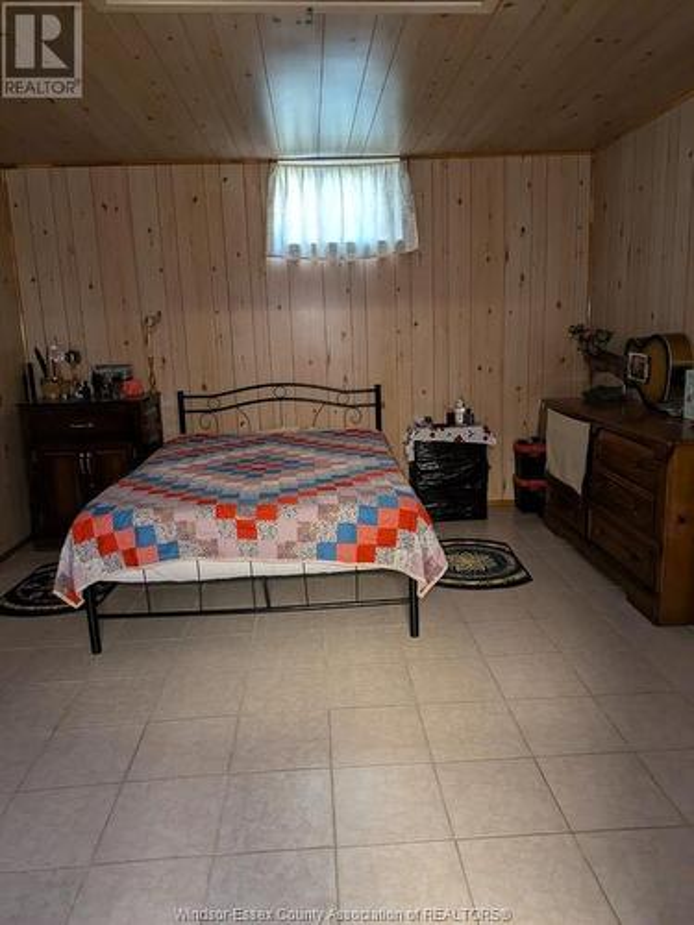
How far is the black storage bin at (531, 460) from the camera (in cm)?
477.3
